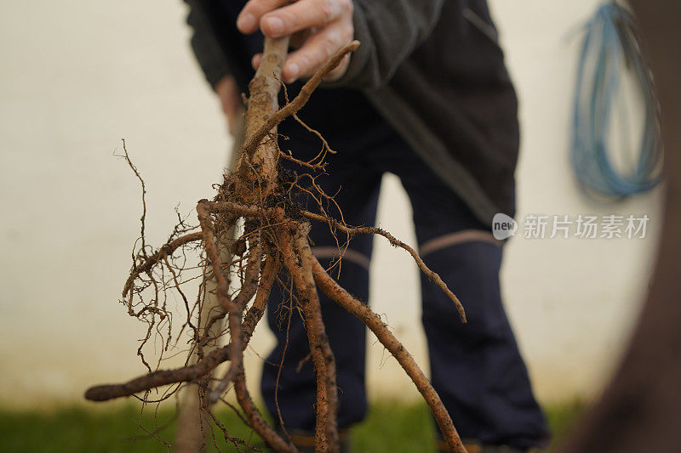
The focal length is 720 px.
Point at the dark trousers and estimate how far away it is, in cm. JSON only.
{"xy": [445, 248], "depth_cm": 159.8}
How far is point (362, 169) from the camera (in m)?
1.638
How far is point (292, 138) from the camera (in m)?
1.597
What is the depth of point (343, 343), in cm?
165.3
